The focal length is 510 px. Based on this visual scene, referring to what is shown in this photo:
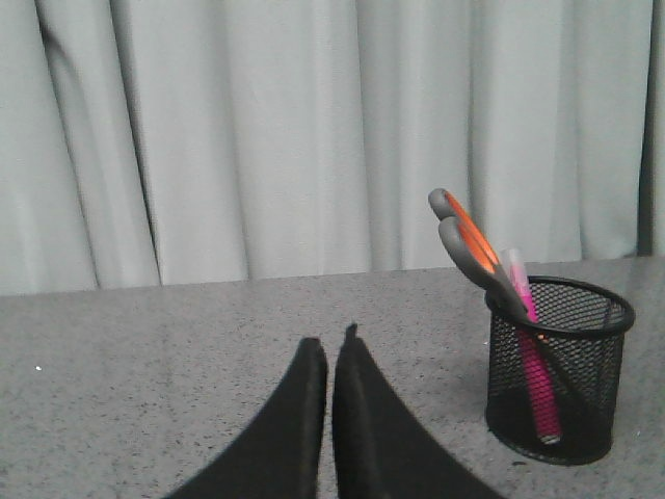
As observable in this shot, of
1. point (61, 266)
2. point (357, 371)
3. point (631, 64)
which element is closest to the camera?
point (357, 371)

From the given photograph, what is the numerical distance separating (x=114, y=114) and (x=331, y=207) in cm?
26.1

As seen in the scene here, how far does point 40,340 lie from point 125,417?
18.1cm

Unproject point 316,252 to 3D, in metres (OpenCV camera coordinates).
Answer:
(-0.021, 0.030, 0.650)

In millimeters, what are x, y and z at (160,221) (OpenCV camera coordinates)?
(-202, -8, 601)

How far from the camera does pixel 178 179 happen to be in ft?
1.929

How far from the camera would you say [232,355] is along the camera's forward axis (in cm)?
46.7

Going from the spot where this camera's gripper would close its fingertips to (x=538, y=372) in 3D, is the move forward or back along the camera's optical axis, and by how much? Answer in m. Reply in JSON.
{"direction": "forward", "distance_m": 0.204}

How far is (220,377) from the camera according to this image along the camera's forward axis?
1.420ft

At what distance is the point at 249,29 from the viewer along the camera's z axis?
1.920ft

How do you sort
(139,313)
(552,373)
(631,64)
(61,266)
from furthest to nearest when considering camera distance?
(631,64) > (61,266) > (139,313) > (552,373)

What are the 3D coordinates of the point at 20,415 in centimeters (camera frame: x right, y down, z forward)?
(-23.8, 14.2, 39.4)

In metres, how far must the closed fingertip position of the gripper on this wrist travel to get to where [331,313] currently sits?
0.432

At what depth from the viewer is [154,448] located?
1.158 ft

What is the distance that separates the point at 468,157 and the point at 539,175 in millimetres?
90

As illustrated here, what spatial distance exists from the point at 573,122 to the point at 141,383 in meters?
0.560

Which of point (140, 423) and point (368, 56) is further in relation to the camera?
point (368, 56)

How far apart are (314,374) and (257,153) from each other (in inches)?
21.82

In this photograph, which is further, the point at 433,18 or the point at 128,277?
the point at 128,277

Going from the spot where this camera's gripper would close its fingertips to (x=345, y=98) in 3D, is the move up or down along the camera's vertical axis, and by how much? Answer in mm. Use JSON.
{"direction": "up", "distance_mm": 181}

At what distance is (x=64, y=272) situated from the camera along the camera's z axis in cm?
60.9

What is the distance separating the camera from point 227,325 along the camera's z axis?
0.523 metres

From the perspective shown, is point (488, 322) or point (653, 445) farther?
point (488, 322)

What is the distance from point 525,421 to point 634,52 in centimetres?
53.0

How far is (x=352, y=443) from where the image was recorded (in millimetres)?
82

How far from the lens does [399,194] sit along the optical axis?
0.648 meters

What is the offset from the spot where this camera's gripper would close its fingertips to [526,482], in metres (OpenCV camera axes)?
(0.118, 0.122, 0.199)
